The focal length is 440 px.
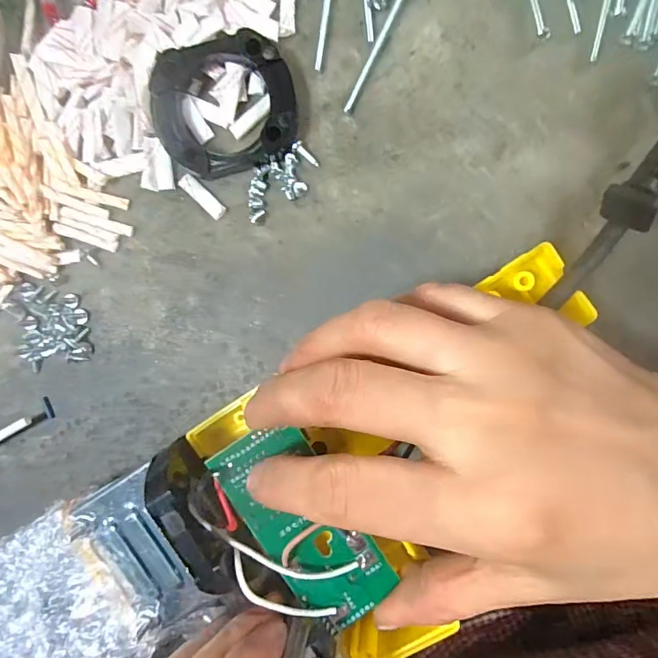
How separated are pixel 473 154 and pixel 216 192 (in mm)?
109

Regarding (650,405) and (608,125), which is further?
(608,125)

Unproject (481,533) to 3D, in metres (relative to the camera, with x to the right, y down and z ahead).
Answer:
(0.036, 0.048, 0.104)

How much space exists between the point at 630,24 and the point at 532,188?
0.221 ft

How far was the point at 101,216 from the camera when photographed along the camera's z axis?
19.4 centimetres

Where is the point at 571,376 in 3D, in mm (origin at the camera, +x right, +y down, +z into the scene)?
(65, 13, 118)

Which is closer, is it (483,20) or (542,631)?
(483,20)

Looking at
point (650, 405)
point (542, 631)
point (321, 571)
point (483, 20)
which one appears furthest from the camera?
point (542, 631)

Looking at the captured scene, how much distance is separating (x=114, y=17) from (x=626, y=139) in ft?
0.698

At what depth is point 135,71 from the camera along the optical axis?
182mm

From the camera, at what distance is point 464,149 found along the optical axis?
0.180m

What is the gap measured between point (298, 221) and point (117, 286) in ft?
0.284

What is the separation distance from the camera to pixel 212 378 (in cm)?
19.4

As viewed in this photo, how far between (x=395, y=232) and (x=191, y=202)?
8.9 cm

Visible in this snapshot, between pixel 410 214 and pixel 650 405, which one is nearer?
pixel 650 405

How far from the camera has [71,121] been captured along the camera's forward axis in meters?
0.189

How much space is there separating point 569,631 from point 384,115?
295 mm

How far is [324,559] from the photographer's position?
15.7cm

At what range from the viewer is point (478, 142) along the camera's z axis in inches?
7.08

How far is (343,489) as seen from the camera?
115mm

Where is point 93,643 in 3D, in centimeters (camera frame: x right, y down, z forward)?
(-9.2, 12.3, 17.3)

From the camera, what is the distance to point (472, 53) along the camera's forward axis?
178 millimetres

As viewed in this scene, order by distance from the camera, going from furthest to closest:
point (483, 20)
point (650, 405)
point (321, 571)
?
point (483, 20), point (321, 571), point (650, 405)
